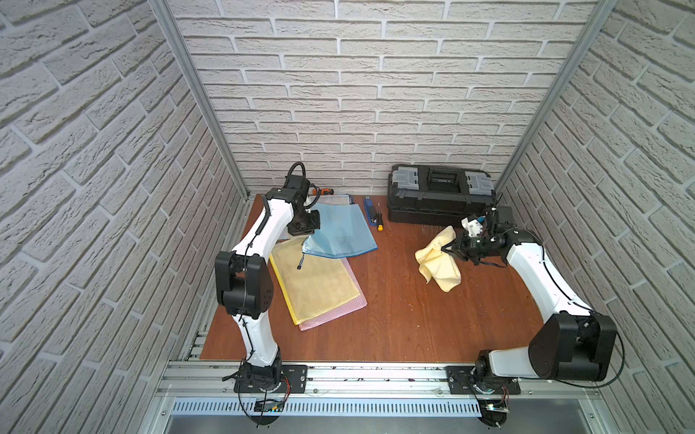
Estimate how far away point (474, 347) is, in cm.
82.1
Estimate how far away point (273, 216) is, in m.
0.594
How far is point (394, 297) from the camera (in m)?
0.920
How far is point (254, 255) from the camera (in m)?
0.508
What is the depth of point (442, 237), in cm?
84.0
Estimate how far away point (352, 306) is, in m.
0.885
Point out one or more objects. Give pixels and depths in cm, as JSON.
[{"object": "black plastic toolbox", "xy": [422, 194], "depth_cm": 99.6}, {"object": "pink document bag", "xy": [359, 303], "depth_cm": 89.5}]
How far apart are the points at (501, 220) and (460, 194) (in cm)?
34.4
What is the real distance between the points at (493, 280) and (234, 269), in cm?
86.9
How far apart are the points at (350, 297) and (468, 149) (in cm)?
76.4
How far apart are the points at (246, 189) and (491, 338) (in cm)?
116.0
